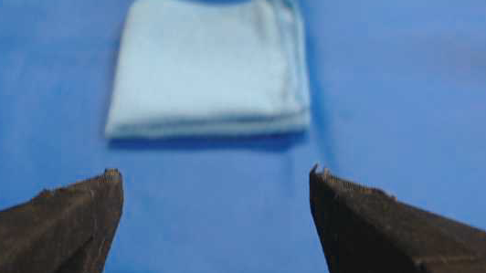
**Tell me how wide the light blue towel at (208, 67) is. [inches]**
5.8

